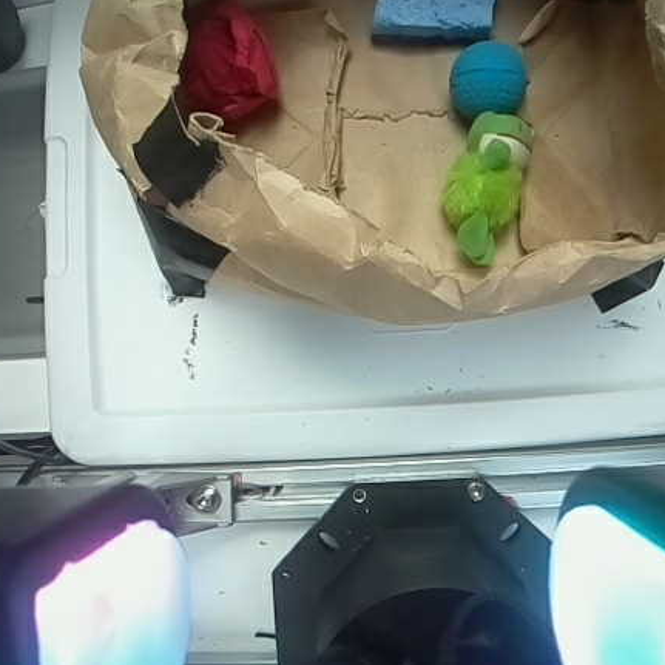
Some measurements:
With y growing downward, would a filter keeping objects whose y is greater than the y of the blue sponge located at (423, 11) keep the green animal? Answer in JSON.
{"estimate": "yes"}
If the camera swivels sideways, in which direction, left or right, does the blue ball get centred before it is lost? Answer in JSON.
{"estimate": "right"}
